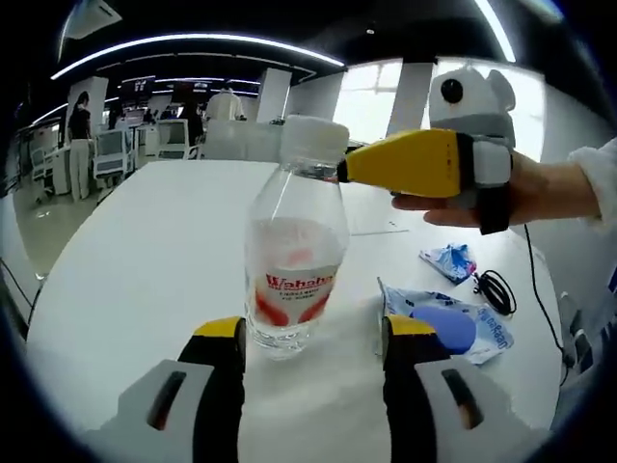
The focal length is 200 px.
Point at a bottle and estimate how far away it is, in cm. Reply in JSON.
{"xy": [296, 227], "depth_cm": 9.0}
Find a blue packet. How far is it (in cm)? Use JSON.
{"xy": [457, 265], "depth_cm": 34.4}
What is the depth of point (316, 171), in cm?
8.7
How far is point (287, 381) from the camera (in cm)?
13.0
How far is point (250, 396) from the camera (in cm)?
10.9
